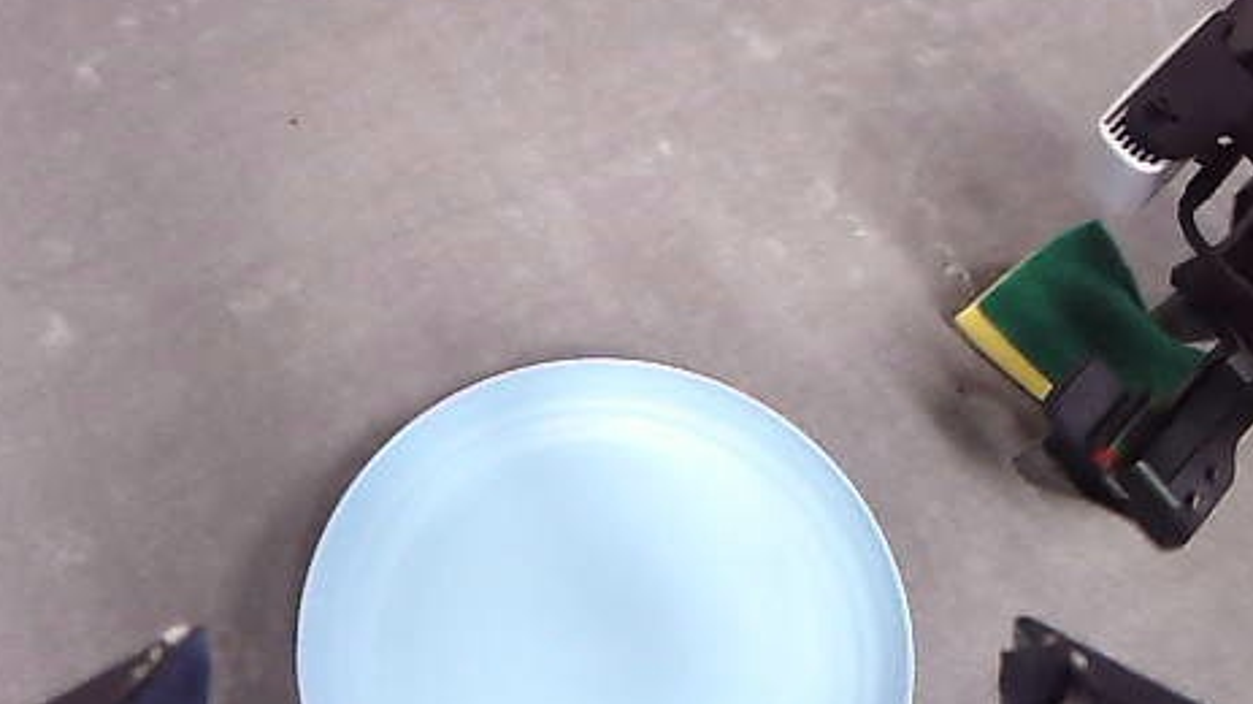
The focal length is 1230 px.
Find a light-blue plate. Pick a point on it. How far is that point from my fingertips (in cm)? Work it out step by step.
Where the fingertips would meet: at (607, 664), depth ≈ 13.3 cm
Light-blue plate: at (529, 616), depth ≈ 42.5 cm
Ahead = object depth - fingertip depth = 42.5 - 13.3 = 29.2 cm
Right of the fingertips ≈ -2.7 cm
Down from the fingertips ≈ 4.2 cm
Straight-line distance = sqrt(ahead^2 + right^2 + down^2) = sqrt(29.2^2 + (-2.7)^2 + 4.2^2) = 29.6 cm
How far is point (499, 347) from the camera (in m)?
0.48
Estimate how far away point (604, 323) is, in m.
0.49
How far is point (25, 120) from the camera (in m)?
0.51
